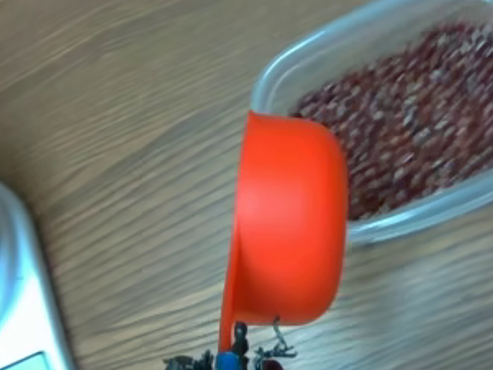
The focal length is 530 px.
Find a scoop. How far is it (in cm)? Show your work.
Pixel: (292, 184)
Endpoints: (277, 318), (302, 120)
Span in the image = sqrt((302 - 277)^2 + (318 - 120)^2) = 200 px
Physical span: about 5.2 cm
Distance from the camera = focal length * physical span / span in the image = 530 * 5.2 / 200 = 13.8 cm
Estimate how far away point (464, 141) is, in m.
0.286
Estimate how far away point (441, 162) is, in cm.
28.4
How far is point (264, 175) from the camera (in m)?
0.130
